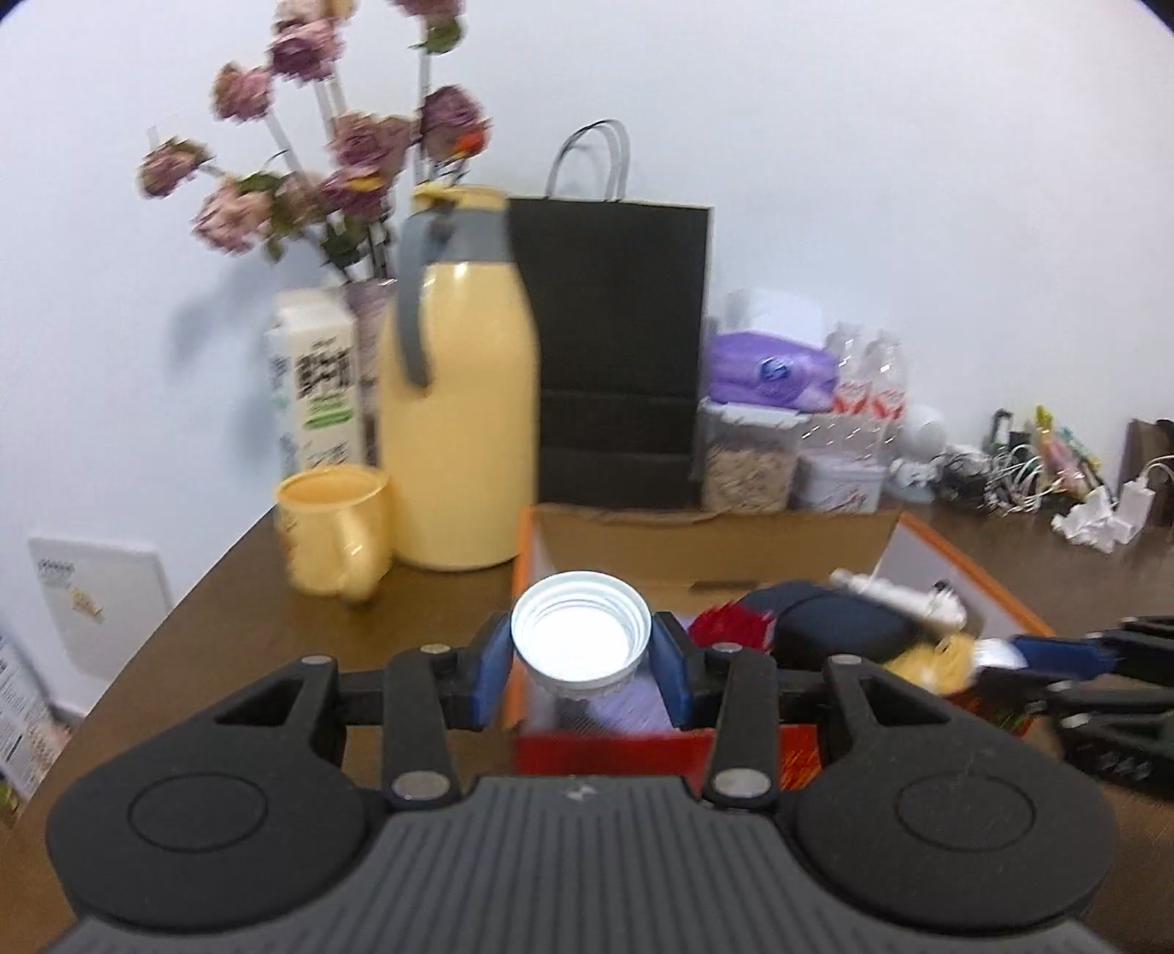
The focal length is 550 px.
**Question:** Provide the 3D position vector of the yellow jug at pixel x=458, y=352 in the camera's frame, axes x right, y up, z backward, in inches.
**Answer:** (-3.6, 4.0, -15.4)

